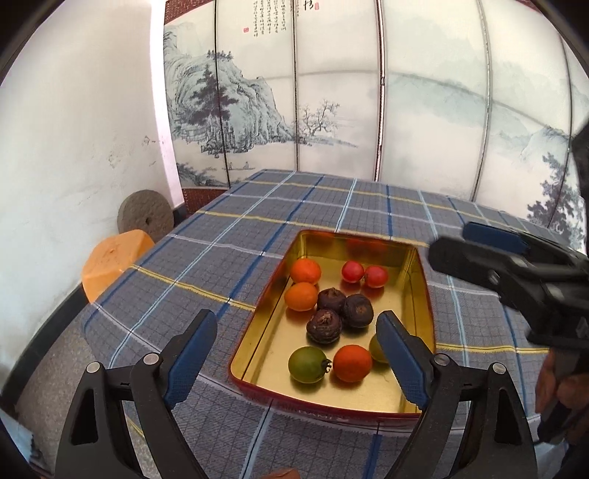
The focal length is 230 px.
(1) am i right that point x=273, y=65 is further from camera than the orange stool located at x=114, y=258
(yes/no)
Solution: Yes
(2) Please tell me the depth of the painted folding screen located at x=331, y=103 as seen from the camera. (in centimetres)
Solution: 91 centimetres or so.
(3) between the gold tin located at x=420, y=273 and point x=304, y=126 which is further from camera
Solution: Point x=304, y=126, it's more distant.
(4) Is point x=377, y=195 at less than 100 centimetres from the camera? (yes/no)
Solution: Yes
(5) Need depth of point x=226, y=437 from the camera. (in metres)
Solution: 0.15 metres.
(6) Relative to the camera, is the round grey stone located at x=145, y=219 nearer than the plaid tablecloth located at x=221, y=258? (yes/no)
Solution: No
